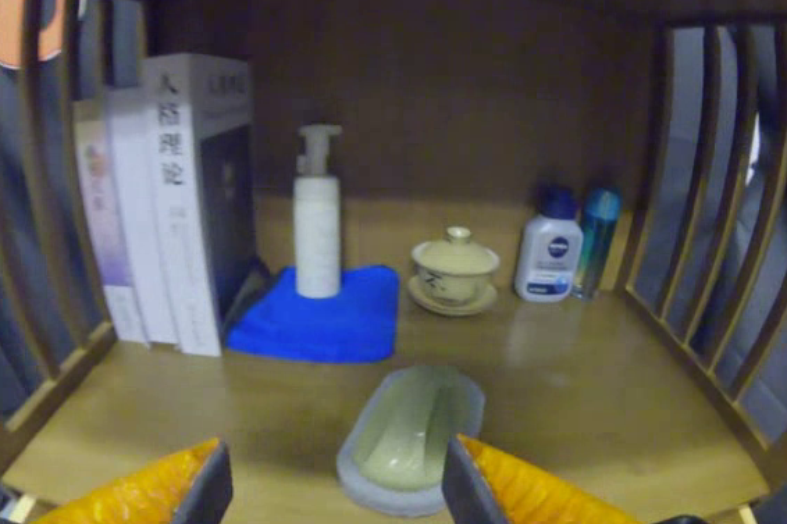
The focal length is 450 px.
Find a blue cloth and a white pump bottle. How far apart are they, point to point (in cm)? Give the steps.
Blue cloth: pixel (339, 330), depth ≈ 36.1 cm
White pump bottle: pixel (314, 186), depth ≈ 38.4 cm
Difference in the image plane ≈ 14.1 cm
Depth difference = 38.4 - 36.1 = 2.3 cm
Distance = sqrt(difference in the image plane^2 + depth difference^2) = sqrt(14.1^2 + 2.3^2) = 14.3 cm
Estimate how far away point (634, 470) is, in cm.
21.3
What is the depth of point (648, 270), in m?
0.413
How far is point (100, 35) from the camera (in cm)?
26.4
